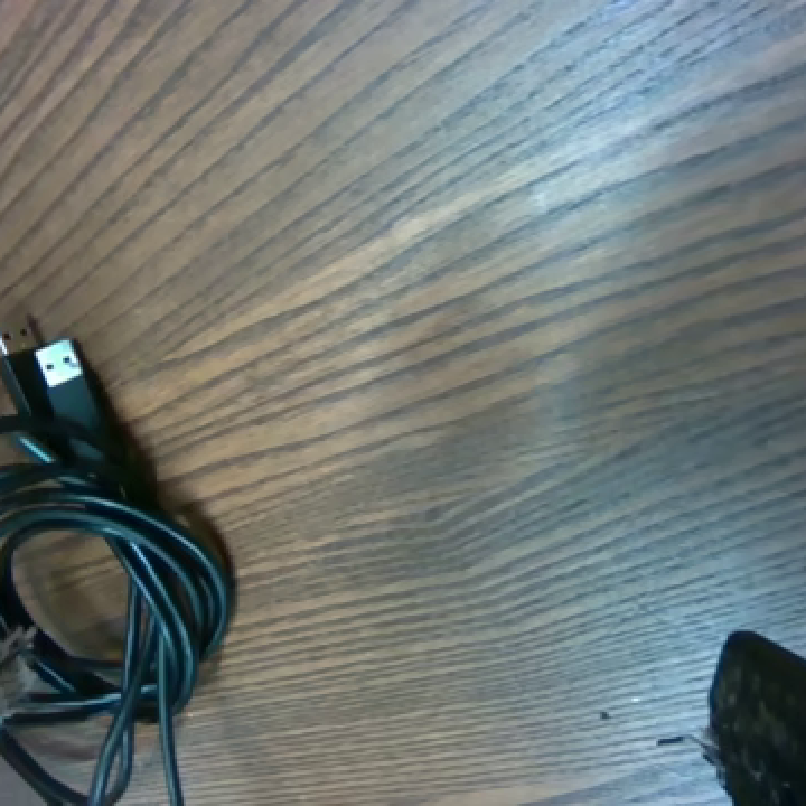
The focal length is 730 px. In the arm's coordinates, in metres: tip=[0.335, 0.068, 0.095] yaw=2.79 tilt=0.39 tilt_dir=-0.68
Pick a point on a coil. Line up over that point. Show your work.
Coil: at (57, 558)
Where the gripper would land: (510, 423)
Error right in the picture ≈ -0.164 m
Error up in the picture ≈ -0.076 m
Picture right, in the arm's axes = (cos(yaw), sin(yaw)) = (cos(2.79), sin(2.79)) = (-0.939, 0.344)
Picture up, in the arm's axes = (-sin(yaw), cos(yaw)) = (-0.344, -0.939)
Move = error right · picture right + error up · picture up = -0.164 · (-0.939, 0.344) + (-0.076) · (-0.344, -0.939) = (0.180, 0.015) m
Target = tip + move = (0.335, 0.068) + (0.180, 0.015) = (0.515, 0.083) m
Length of the move = √(0.180² + 0.015²) = 0.181 m
Lined up to begin with (within 0.02 m)? 0.181 ≥ 0.02, so no
